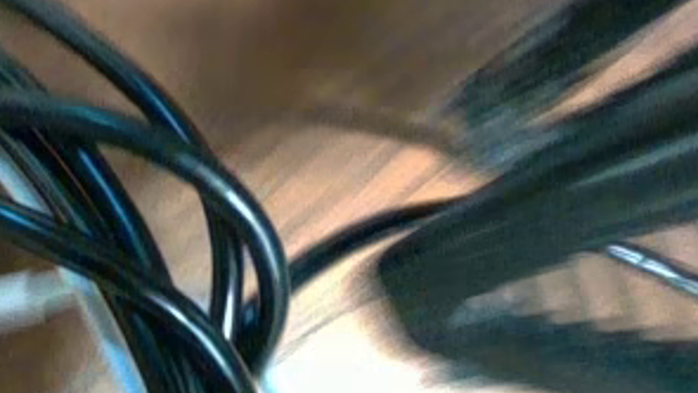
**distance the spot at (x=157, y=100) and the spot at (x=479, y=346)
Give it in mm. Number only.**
70

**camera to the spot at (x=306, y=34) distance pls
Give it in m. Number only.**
0.154

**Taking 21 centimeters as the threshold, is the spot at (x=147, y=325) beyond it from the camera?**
no

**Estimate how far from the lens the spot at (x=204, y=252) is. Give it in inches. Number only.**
5.7

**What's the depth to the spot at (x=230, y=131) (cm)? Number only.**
14.7

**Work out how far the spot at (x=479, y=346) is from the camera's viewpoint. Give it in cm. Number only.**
9.7

